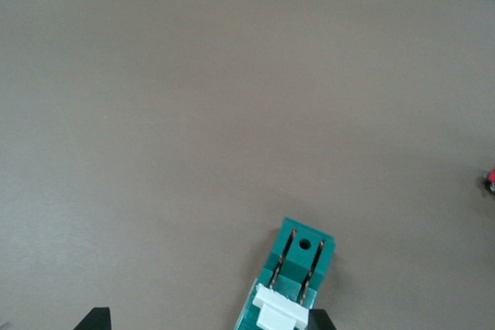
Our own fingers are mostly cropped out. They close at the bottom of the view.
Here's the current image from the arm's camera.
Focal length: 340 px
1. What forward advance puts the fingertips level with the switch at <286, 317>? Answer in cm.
5.0 centimetres
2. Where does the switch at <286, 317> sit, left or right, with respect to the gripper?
Right
